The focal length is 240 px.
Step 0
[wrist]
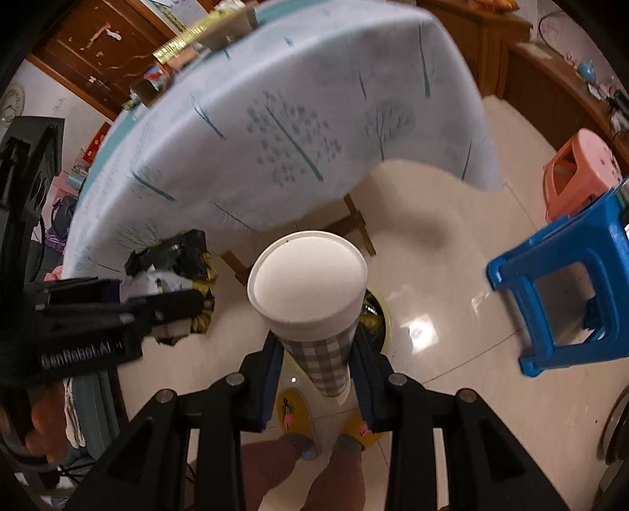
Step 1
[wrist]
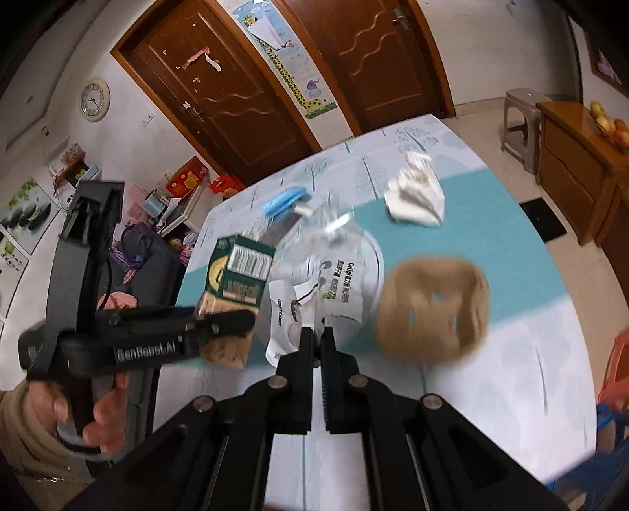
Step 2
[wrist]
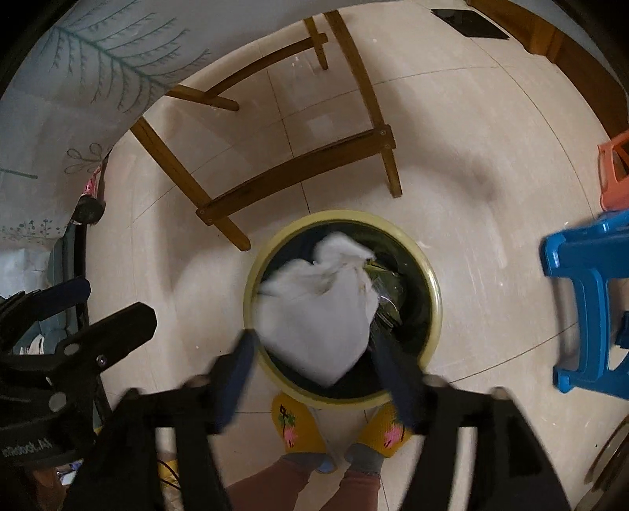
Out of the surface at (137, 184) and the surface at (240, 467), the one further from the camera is the surface at (137, 184).
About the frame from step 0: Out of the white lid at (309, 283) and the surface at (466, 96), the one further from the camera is the surface at (466, 96).
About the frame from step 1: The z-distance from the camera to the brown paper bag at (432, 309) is 0.220m.
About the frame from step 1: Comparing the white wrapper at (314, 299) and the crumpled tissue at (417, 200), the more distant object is the crumpled tissue.
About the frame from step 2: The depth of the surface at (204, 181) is 0.669m.
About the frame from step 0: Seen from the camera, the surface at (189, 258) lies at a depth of 0.135m.
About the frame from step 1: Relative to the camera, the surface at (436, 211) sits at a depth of 0.255m.
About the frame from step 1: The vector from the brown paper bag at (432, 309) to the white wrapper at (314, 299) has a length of 0.140m.
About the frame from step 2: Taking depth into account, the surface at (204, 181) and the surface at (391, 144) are 0.576m apart.
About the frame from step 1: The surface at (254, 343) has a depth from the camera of 0.313m.
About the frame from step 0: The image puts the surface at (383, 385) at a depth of 0.075m.
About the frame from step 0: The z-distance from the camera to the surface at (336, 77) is 0.153m.
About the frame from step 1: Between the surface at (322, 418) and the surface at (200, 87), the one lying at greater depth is the surface at (200, 87).
